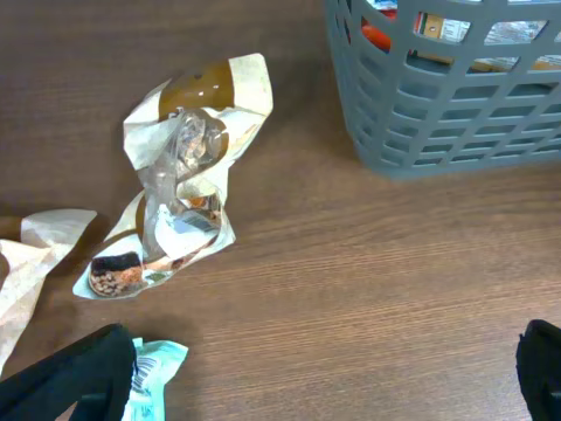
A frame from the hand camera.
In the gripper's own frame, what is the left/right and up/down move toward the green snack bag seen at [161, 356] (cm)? The gripper should go 11.8 centimeters to the left and 13.0 centimeters down.
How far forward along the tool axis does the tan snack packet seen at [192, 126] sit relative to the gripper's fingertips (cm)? Roughly 22.4 centimeters ahead of the tips.
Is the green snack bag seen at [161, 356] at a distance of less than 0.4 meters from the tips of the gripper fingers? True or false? true
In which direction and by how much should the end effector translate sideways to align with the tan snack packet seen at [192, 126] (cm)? Roughly 11.1 centimeters to the left.
